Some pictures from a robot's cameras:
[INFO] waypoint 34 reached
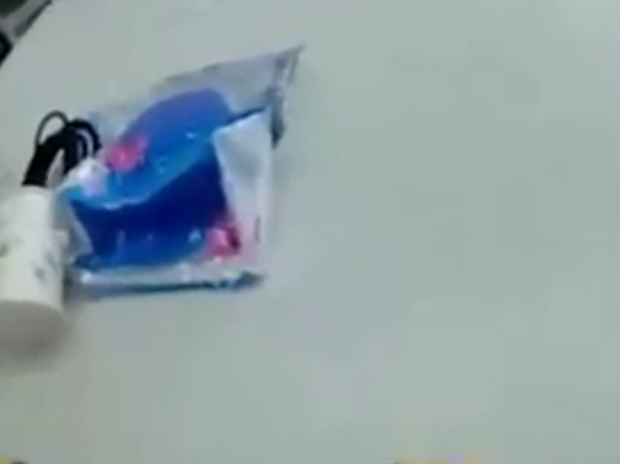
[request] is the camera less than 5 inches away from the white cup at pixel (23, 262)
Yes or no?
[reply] No
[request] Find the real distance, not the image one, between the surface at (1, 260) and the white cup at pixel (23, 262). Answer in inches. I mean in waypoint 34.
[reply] Approx. 0.6 inches
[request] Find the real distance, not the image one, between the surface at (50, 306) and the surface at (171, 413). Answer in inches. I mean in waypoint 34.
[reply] Approx. 4.0 inches
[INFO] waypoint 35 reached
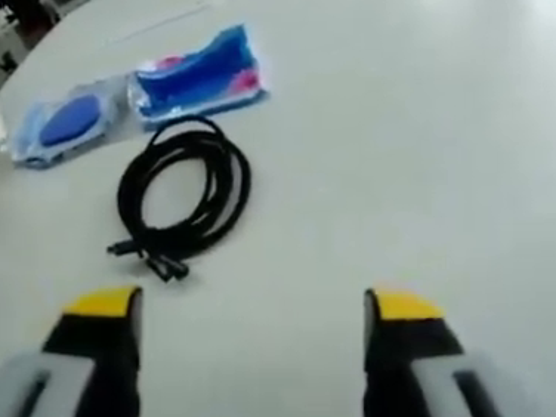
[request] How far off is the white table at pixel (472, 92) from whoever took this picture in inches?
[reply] Approx. 8.1 inches
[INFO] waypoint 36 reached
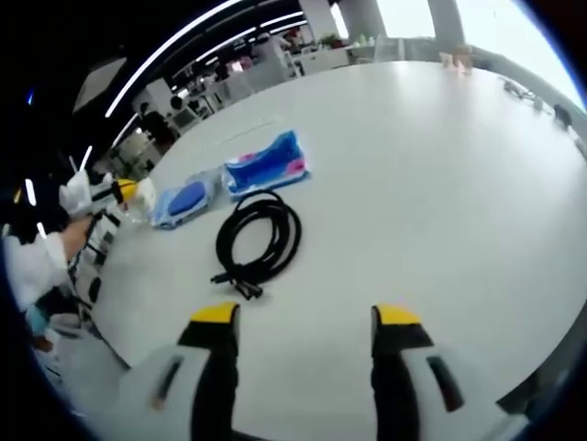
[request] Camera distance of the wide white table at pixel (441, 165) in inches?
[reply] Approx. 7.5 inches
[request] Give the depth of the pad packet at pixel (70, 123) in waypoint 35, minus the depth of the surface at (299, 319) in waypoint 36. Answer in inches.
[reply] 6.2 inches
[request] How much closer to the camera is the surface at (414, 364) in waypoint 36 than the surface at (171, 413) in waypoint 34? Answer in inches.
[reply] 6.2 inches
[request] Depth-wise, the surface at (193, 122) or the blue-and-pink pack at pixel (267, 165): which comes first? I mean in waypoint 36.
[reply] The blue-and-pink pack at pixel (267, 165)
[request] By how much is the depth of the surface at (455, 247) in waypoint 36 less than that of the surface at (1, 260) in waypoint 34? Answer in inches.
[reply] 4.3 inches
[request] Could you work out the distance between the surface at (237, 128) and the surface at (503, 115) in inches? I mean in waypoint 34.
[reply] Approx. 5.6 inches
